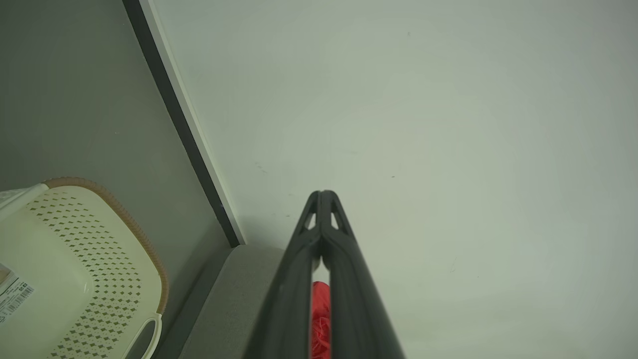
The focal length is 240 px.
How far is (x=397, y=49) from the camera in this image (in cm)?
50.1

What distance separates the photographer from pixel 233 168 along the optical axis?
666 mm

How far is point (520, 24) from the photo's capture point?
1.489 ft

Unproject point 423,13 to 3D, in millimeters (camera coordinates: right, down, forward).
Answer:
(203, -350, 462)

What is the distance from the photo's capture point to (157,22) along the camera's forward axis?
1.563 ft

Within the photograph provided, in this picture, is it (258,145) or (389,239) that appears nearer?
(258,145)

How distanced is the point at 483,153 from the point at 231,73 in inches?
24.85

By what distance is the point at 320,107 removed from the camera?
572mm

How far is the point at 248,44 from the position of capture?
500 millimetres

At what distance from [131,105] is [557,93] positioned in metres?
0.941

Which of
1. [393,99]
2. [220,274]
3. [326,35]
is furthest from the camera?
[220,274]

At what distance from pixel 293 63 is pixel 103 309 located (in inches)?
23.37

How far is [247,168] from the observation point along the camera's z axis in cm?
66.5

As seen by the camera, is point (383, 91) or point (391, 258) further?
point (391, 258)

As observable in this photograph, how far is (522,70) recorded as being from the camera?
49.7 cm

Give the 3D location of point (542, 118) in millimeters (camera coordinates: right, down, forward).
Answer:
(509, -164, 532)

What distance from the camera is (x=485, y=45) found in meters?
0.485

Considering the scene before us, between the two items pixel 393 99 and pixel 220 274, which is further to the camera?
pixel 220 274

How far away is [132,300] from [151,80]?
486 mm

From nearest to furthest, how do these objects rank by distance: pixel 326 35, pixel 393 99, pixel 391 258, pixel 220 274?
pixel 326 35 → pixel 393 99 → pixel 220 274 → pixel 391 258

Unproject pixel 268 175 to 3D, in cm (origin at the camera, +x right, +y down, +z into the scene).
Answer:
(-14.6, -4.1, 67.7)

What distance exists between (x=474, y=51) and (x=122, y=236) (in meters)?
0.738

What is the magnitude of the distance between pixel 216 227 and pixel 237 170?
251mm
